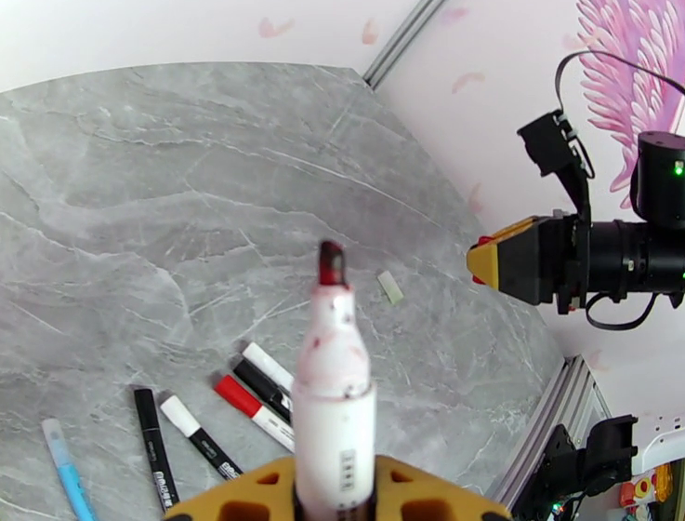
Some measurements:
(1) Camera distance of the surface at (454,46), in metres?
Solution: ~0.665 metres.
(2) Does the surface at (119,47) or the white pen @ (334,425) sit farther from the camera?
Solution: The surface at (119,47).
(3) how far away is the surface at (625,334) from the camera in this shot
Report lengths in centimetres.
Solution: ~58.6 centimetres.
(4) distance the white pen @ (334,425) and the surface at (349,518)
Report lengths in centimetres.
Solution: ~2.2 centimetres.
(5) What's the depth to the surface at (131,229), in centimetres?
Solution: ~32.1 centimetres.
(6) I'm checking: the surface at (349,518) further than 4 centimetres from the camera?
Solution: Yes.
